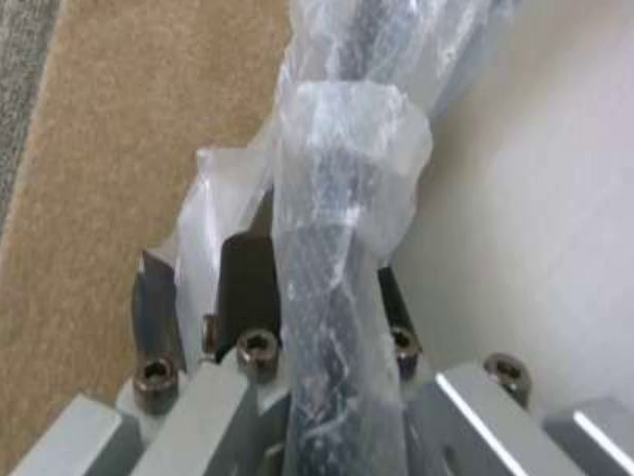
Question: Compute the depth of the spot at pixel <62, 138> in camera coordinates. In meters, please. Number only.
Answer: 0.383

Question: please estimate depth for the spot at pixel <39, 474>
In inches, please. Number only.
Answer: 2.6

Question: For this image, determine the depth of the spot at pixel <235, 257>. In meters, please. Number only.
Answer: 0.118

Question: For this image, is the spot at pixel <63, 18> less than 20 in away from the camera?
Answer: yep

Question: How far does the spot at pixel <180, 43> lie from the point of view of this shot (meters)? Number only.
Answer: 0.445

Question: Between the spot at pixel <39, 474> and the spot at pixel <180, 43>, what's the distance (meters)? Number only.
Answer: 0.419

